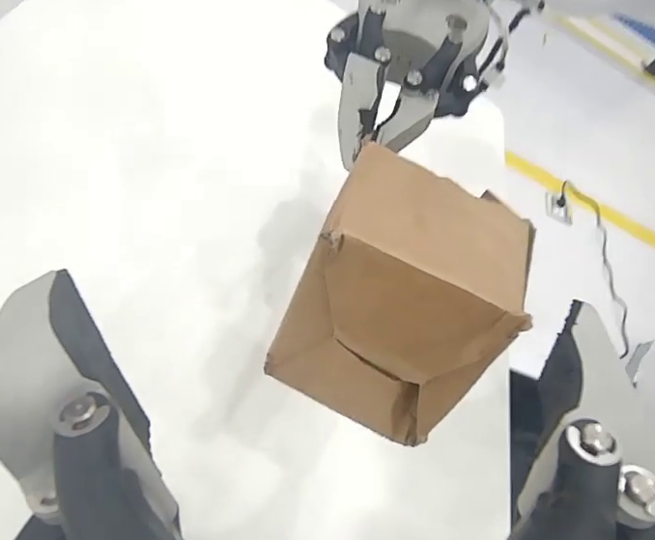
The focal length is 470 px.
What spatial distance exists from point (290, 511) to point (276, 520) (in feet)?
0.038

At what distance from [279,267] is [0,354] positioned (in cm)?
34.6

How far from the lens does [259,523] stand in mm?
311

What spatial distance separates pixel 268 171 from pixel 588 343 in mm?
413

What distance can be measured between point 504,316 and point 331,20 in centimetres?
64.1

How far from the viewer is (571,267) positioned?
163.8cm

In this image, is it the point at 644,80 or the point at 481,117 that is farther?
the point at 644,80

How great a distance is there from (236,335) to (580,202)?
1891 millimetres

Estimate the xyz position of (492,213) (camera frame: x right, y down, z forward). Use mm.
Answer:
(63, -22, 174)

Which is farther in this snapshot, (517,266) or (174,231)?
(174,231)

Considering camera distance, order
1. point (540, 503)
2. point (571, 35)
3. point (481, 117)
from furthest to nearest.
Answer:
point (571, 35) > point (481, 117) > point (540, 503)

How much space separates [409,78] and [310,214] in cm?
24.8

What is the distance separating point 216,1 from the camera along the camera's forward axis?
0.584m

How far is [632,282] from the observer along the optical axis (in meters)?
1.729

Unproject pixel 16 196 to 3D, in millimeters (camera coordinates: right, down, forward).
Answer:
(-241, -57, 359)

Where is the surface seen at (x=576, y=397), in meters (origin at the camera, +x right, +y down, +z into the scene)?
(0.051, 0.026, 0.092)

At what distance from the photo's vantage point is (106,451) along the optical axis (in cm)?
7.2

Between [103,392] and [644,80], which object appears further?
[644,80]

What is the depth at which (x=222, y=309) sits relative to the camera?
15.06 inches

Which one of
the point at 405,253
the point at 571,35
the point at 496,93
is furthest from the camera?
the point at 571,35

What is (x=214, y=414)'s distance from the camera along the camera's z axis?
33.7 cm

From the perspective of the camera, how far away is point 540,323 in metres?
1.439

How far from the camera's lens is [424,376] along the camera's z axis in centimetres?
17.7
